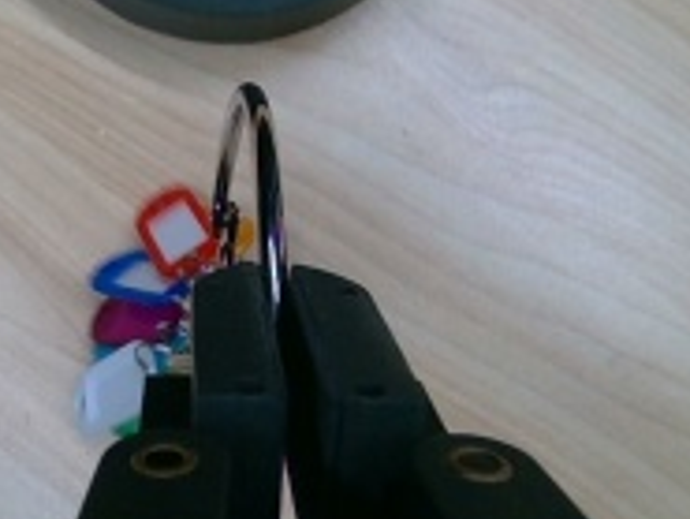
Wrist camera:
Looking at the spot at (654, 390) and the spot at (333, 483), the camera sits closer to the spot at (333, 483).
The depth of the spot at (110, 229) is 26 cm.
The spot at (199, 229) appears at a camera distance of 26 cm.
